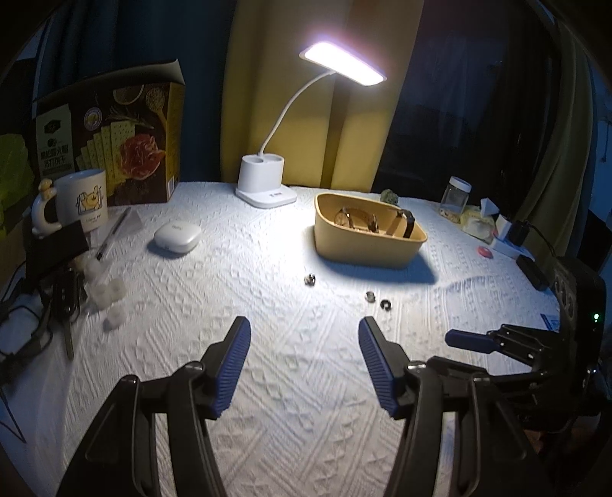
Input: Say the depth of the surface at (174, 103). Measure in cm. Just the number.
Output: 29
Input: What's the camera depth reading for the surface at (396, 432) (cm)? Just the number.
Output: 14
Input: Distance of the surface at (315, 98) from the lens (cm)? Just the number.
Output: 39
Input: Give the depth of the surface at (360, 187) relative to the camera. Measure in cm. Just the number.
Output: 56
